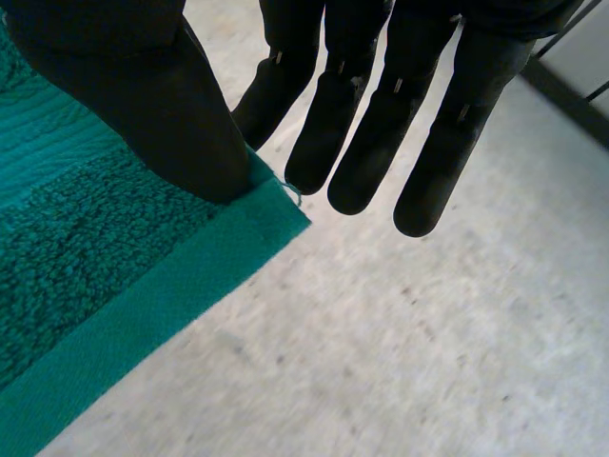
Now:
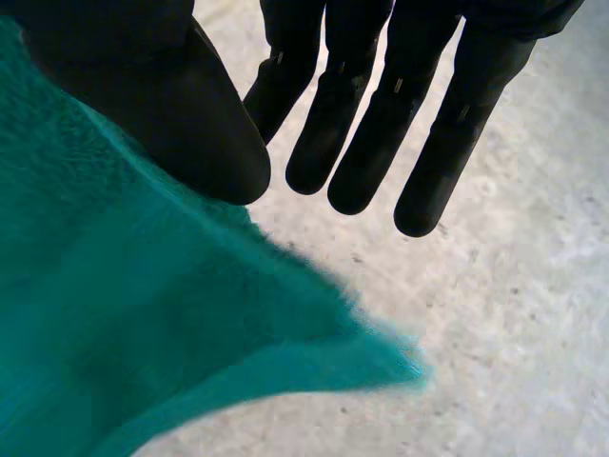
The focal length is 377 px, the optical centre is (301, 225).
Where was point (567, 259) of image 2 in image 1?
[550, 360]
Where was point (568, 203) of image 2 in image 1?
[544, 301]
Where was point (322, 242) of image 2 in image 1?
[311, 355]
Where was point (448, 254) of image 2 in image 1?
[438, 362]
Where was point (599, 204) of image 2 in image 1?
[571, 301]
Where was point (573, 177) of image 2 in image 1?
[545, 275]
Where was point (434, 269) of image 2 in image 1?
[425, 379]
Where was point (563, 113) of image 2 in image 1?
[529, 213]
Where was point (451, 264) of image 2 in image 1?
[441, 372]
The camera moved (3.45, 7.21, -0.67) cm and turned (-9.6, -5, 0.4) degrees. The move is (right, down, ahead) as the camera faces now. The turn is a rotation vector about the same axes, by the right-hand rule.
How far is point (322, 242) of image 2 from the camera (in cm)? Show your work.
Match in image 1: (311, 355)
Lens distortion: small
Without the rotation = (311, 355) rotated by (9.6, 5, -0.4) degrees = (344, 288)
Shift in y = 288 - 242 = 46 px
Pixels from centre = 288 - 225 = 63 px
Depth = (focal length × move down - pixels from centre × move ahead) / shift = (377 × 7.21 - 63 × (-0.67)) / 46 = (2718.17 - (-42.21)) / 46 = 2760.38 / 46 = 60.0 cm
